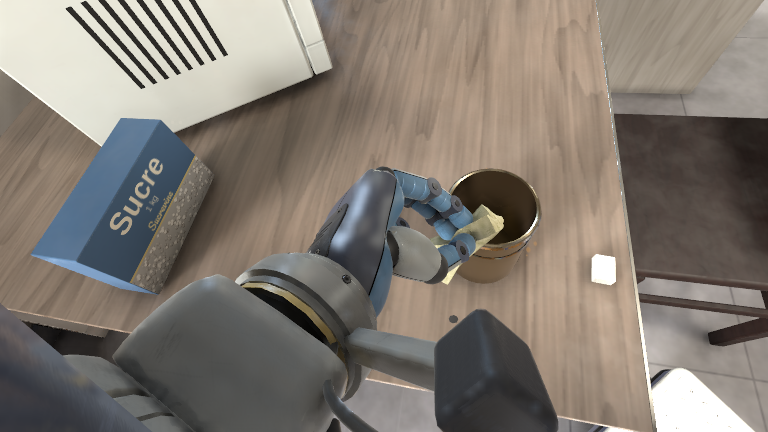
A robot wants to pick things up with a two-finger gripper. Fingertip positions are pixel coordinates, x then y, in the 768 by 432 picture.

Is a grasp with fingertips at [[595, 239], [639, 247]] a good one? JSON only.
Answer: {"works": false, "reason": "misses"}

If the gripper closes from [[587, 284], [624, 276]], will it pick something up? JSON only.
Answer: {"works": true}

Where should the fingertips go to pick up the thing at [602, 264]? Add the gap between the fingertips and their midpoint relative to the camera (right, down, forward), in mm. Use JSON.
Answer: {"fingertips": [[579, 267], [624, 275]], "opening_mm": 41, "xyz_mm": [218, 56, 360]}

